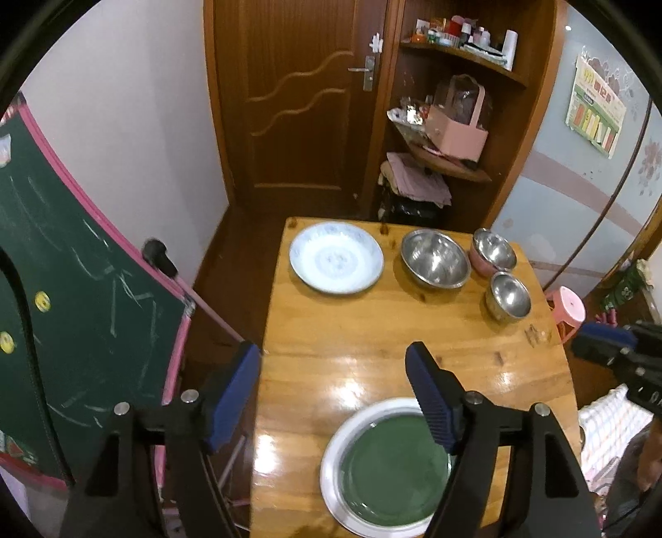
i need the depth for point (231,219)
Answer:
154.7 cm.
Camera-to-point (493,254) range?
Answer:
50.4 cm.
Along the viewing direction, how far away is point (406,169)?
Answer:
110.4 cm.
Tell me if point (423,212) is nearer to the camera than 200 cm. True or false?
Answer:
True.
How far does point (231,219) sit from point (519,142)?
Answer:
159.1 cm.
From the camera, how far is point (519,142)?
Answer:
55.2 cm.
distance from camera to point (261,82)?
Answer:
94.6 cm.
